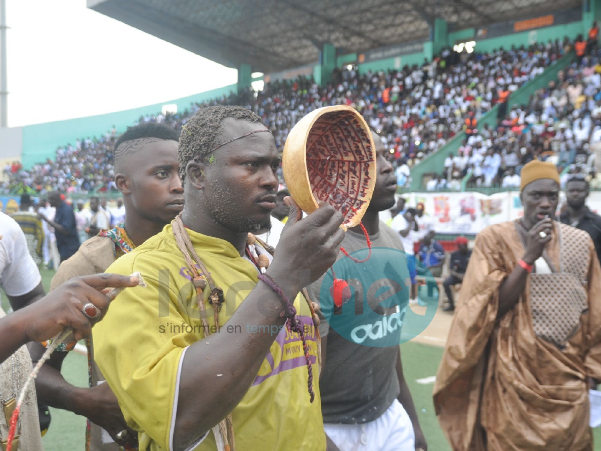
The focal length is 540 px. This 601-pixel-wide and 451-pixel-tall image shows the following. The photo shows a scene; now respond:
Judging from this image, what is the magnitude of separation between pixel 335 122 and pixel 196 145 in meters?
0.44

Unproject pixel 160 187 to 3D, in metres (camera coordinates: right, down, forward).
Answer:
(-0.63, -0.17, 2.45)

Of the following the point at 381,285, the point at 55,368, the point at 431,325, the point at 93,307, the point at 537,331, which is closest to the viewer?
the point at 93,307

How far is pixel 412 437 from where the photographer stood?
9.10 feet

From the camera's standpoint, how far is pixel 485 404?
3.41 metres

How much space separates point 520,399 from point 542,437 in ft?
0.77

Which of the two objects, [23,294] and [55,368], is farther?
[23,294]

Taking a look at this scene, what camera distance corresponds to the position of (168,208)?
2449 mm

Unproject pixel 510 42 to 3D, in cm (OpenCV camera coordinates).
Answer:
(923, -804, 2327)

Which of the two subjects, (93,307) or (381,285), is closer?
(93,307)

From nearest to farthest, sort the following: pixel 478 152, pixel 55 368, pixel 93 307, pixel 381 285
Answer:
1. pixel 93 307
2. pixel 55 368
3. pixel 381 285
4. pixel 478 152

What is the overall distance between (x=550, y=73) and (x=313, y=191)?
69.5 feet

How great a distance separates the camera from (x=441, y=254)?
1022 cm

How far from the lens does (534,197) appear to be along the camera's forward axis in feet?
11.7

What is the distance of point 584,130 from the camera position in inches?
577

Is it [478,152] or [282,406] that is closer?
[282,406]

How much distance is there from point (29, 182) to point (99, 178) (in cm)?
972

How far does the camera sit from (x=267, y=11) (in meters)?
26.4

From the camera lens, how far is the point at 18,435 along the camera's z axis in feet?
6.23

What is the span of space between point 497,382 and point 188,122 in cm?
263

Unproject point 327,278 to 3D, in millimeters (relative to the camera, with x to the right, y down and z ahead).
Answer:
(124, 241, 2435)

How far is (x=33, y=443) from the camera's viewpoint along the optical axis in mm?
2006

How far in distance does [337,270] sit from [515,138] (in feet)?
50.5
